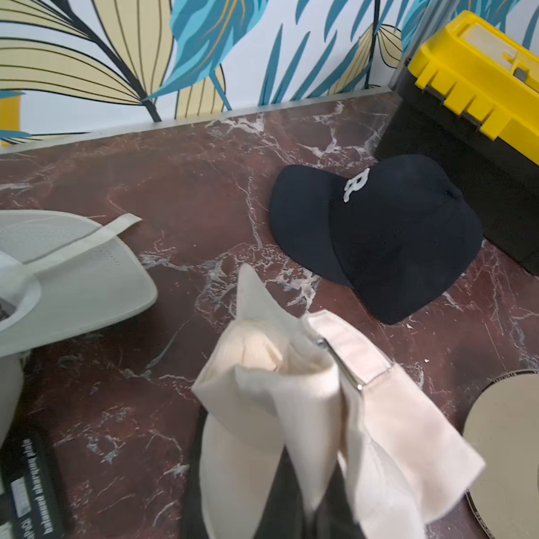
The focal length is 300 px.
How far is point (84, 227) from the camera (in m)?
0.288
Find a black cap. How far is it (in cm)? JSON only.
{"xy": [384, 231], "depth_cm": 31.2}
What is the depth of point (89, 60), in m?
0.325
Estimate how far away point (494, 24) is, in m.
0.537
